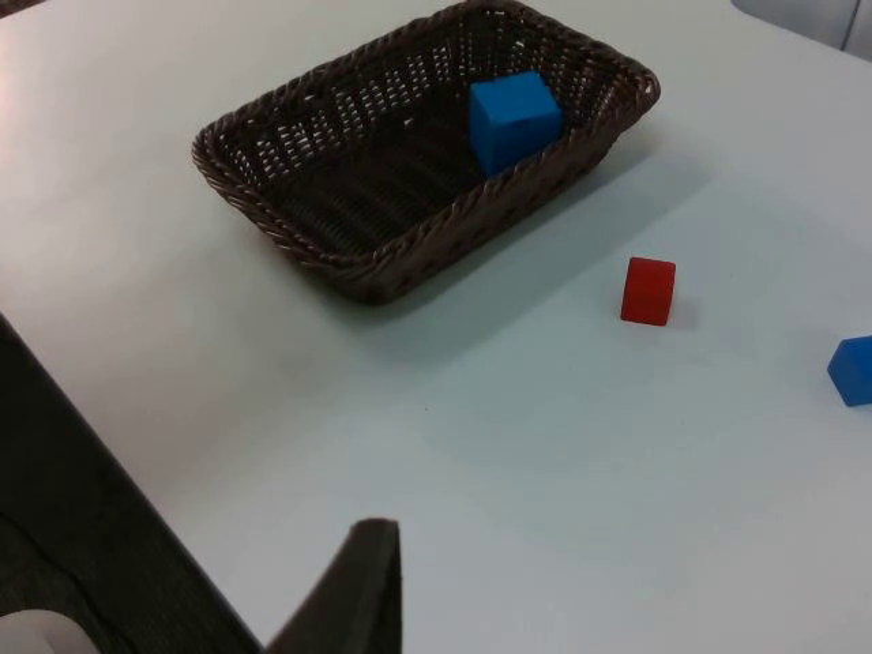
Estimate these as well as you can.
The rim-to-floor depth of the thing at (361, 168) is 6cm.
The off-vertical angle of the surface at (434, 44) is 13 deg.
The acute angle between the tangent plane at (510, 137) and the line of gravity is 2 deg.
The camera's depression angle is 47 deg.
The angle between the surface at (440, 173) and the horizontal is 2 deg.
